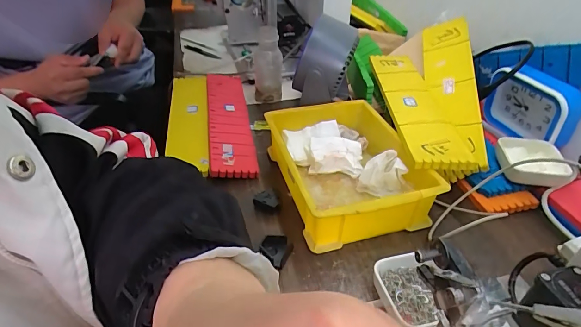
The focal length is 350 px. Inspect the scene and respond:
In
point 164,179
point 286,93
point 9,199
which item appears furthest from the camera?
point 286,93

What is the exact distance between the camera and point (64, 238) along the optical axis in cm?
20.4

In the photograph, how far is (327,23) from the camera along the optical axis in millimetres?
613

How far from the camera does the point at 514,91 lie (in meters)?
0.590

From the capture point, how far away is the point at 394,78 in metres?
0.667

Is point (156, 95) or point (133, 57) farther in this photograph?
point (156, 95)

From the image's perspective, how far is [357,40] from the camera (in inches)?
24.10

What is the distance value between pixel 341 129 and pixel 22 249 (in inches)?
19.18

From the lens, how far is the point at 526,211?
49.4 cm

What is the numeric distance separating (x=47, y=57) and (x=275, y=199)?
599mm

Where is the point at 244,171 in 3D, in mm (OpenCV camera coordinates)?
(-70, 12, 543)

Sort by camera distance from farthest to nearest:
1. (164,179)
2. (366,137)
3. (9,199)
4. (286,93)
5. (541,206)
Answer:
(286,93) > (366,137) > (541,206) > (164,179) > (9,199)

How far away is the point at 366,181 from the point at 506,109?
1.015ft

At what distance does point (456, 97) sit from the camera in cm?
59.1

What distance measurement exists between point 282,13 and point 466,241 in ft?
2.149

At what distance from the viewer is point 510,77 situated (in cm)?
57.3

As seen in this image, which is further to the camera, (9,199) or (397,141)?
(397,141)

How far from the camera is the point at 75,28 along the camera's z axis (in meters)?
0.770

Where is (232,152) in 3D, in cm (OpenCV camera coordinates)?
(-9.4, -1.8, 57.3)

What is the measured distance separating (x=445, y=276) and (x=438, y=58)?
1.719 ft

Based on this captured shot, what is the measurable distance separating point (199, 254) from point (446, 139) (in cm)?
42.1

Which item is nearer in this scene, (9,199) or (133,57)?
(9,199)

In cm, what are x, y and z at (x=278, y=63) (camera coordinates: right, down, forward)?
(-2.7, -21.8, 76.8)
